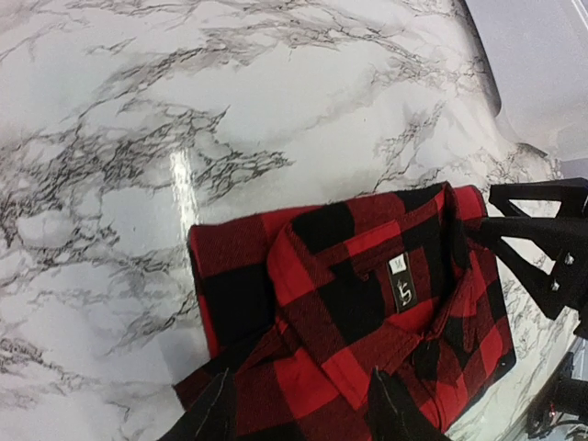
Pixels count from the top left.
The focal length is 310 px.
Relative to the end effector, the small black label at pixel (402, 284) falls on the right.
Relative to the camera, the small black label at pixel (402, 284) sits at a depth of 18.9 cm.
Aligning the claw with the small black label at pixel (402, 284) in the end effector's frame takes 6.5 cm to the right and 2.5 cm down.
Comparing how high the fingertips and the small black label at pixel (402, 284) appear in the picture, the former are lower.
